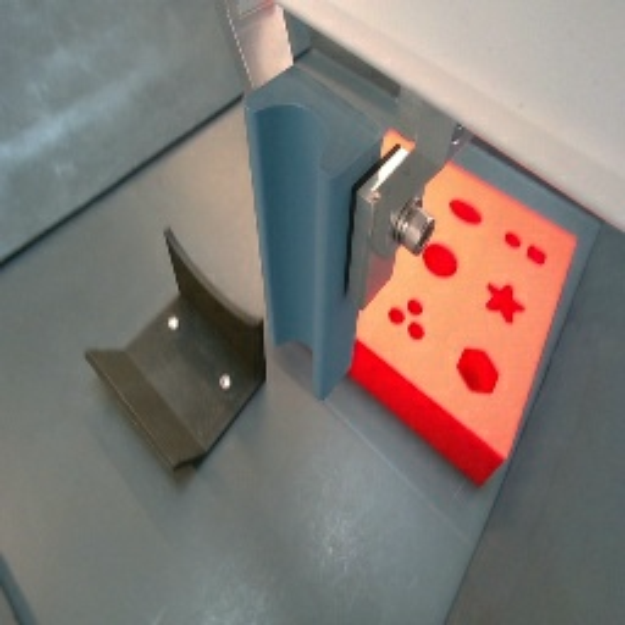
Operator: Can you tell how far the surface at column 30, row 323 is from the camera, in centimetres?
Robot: 38.4 cm
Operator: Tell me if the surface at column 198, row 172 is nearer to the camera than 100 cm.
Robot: Yes
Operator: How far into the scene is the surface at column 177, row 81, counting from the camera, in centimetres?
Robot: 52.4 cm
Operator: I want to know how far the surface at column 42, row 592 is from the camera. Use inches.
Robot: 11.0 in
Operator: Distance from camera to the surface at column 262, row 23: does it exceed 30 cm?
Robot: No
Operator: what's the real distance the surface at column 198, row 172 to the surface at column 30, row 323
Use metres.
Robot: 0.235 m
